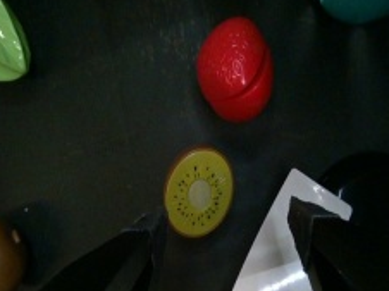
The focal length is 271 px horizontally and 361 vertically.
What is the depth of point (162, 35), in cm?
24.1
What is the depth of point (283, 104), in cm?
23.6
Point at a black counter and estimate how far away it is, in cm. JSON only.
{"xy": [98, 121], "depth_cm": 24.1}
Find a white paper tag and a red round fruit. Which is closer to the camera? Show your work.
White paper tag: pixel (284, 276), depth ≈ 21.8 cm
Red round fruit: pixel (234, 66), depth ≈ 19.2 cm
Compare the depths: 19.2 < 21.8
Answer: red round fruit
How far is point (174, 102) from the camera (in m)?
0.239
